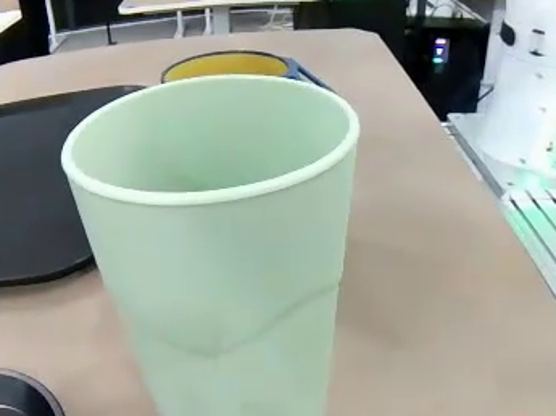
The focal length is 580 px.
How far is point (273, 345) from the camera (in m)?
0.169
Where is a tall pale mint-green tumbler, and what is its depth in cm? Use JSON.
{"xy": [218, 207], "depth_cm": 13.0}
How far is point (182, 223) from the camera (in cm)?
13.1
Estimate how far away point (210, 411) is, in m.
0.186
